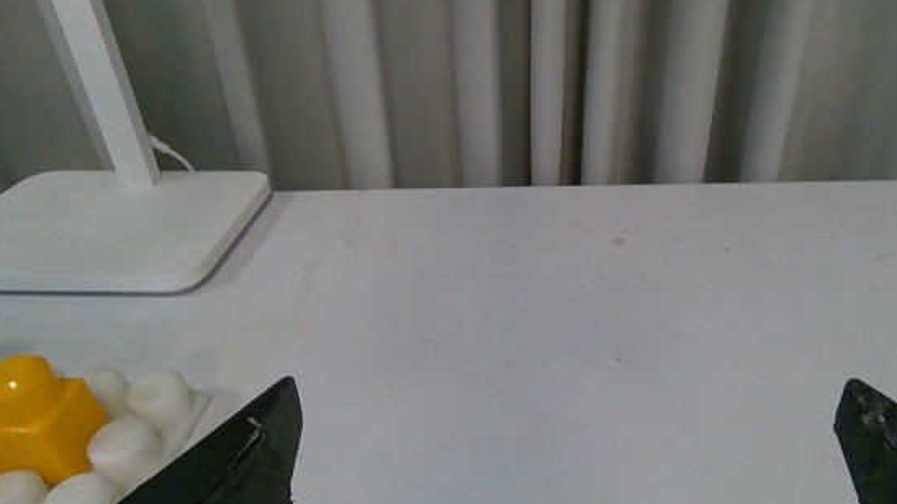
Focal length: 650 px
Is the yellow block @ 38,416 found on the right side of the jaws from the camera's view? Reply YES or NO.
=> NO
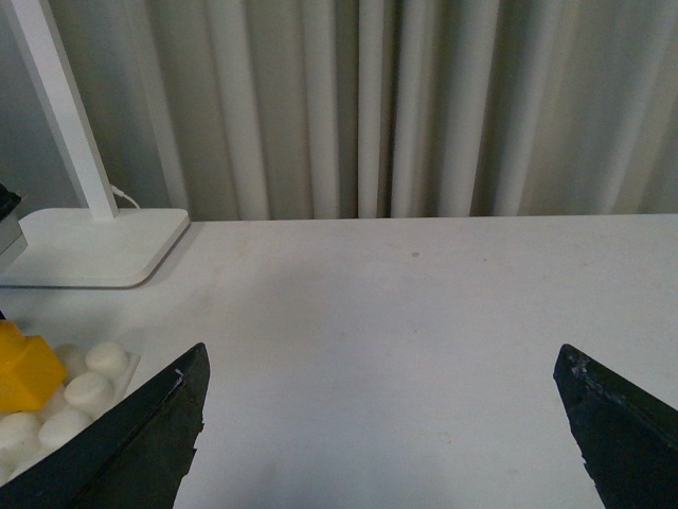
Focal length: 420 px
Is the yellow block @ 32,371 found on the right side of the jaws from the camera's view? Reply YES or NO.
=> NO
